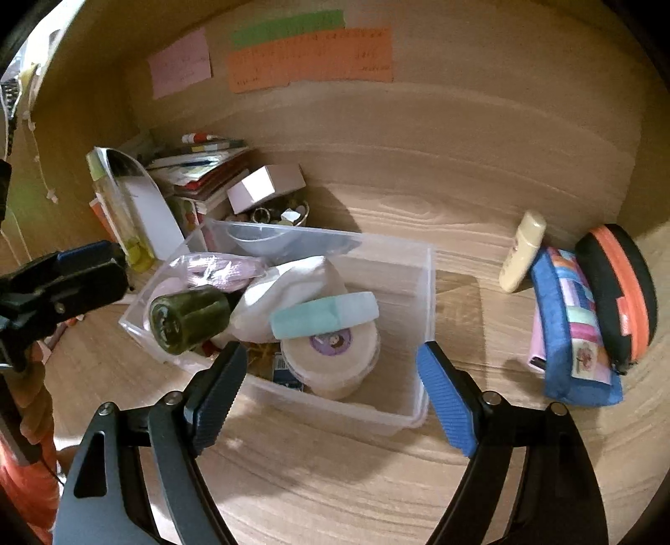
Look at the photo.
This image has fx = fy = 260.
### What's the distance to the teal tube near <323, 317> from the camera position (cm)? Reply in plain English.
About 16.2 centimeters.

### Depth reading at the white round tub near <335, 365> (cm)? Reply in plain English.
I'd say 15.7 centimeters.

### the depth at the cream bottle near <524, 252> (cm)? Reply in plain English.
The cream bottle near <524, 252> sits about 21.7 centimeters away.

